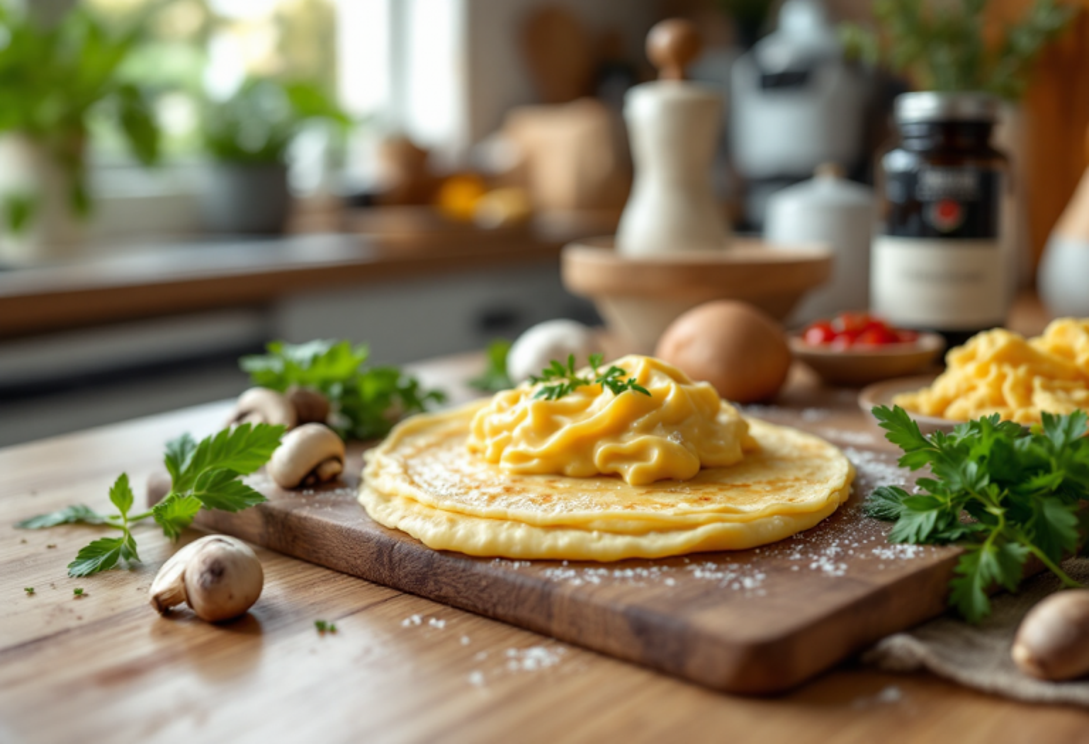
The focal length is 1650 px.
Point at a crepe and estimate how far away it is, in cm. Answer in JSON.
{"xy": [594, 505], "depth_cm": 61.5}
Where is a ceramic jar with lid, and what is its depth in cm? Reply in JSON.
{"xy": [831, 228], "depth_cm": 100.8}
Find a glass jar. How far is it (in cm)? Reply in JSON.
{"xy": [942, 220], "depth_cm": 84.1}
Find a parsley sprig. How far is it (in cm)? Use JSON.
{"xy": [183, 500], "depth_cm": 62.3}
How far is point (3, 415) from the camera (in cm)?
105.1
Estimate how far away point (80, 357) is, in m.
1.099
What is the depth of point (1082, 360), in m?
0.700
